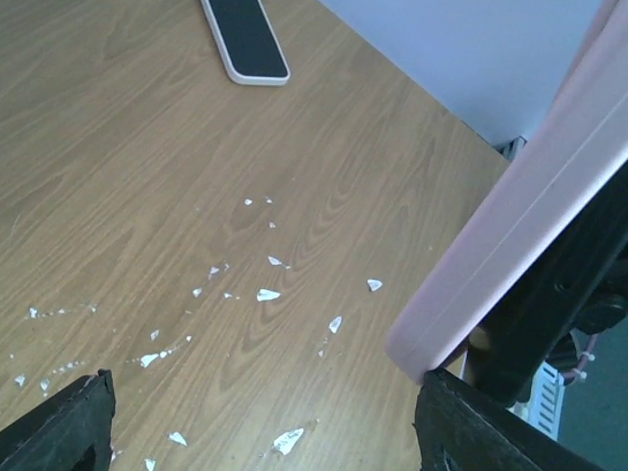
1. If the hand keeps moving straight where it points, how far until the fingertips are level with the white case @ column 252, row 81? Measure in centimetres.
Around 44.0 centimetres.
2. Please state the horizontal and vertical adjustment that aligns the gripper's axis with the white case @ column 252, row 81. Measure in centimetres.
Left by 0.6 centimetres, then up by 1.6 centimetres.
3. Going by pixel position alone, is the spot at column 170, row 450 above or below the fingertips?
Below.
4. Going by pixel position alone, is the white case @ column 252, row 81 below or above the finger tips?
Above.
